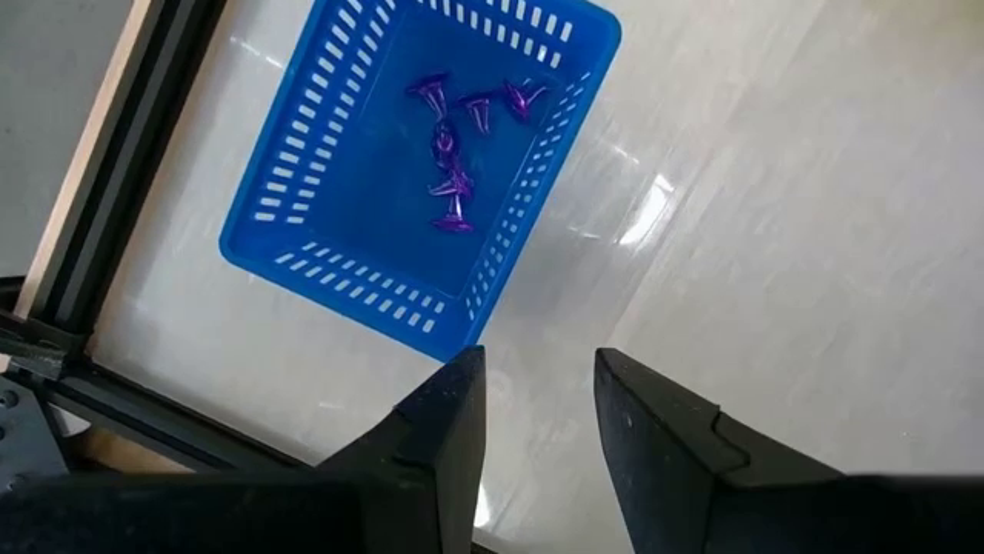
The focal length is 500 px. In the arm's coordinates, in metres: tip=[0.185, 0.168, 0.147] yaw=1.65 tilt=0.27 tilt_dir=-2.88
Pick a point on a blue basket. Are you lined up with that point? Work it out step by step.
Blue basket: at (423, 154)
Where the gripper would land: (531, 295)
Gap right in the picture: about -0.055 m
Gap up in the picture: about 0.072 m
Picture right, in the arm's axes = (cos(yaw), sin(yaw)) = (cos(1.65), sin(1.65)) = (-0.079, 0.997)
Picture up, in the arm's axes = (-sin(yaw), cos(yaw)) = (-0.997, -0.079)
Move = gap right * picture right + gap up * picture up = -0.055 * (-0.079, 0.997) + 0.072 * (-0.997, -0.079) = (-0.067, -0.061) m
Goal = tip + move = (0.185, 0.168) + (-0.067, -0.061) = (0.118, 0.107) m
Distance to move = sqrt((-0.067)^2 + (-0.061)^2) = 0.091 m
Lined up (within 0.02 m)? 0.091 >= 0.02, so no
